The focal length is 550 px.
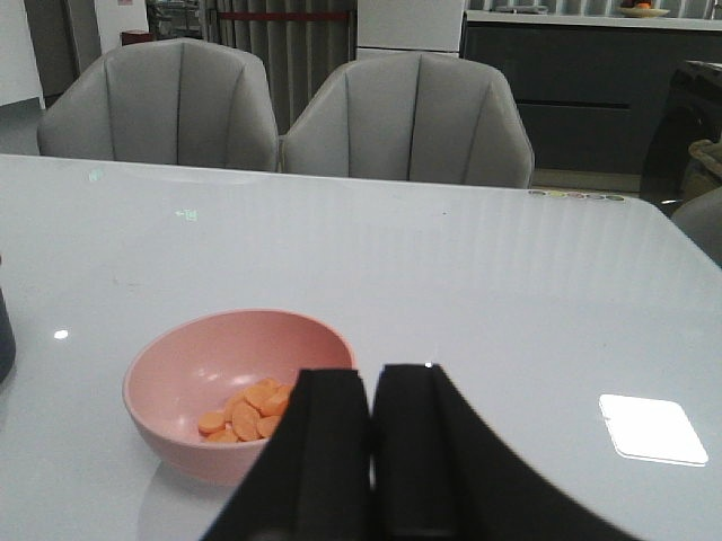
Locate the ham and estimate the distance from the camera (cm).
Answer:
(248, 411), 36.1 cm

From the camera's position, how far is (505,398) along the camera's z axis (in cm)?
41.6

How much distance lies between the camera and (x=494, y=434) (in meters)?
0.088

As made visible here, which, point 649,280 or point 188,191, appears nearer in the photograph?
point 649,280

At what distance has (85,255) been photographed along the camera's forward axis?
61.3cm

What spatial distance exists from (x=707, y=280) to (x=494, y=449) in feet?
2.080

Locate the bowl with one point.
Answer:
(191,371)

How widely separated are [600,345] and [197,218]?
19.58 inches

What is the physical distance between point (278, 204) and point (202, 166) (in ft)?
1.610

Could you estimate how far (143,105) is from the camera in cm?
117.9

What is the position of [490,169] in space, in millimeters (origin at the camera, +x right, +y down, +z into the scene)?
(252, -167, 1060)

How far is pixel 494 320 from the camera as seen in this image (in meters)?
0.516

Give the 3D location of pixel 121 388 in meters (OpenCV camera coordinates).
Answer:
(-0.174, 0.096, 0.413)

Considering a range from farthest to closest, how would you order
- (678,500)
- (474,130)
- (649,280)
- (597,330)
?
(474,130) → (649,280) → (597,330) → (678,500)

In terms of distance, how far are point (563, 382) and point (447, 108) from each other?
2.591 feet

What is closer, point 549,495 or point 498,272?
point 549,495

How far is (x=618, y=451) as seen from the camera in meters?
0.371

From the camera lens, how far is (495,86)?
1087 mm

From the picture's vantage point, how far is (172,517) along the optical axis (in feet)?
1.029
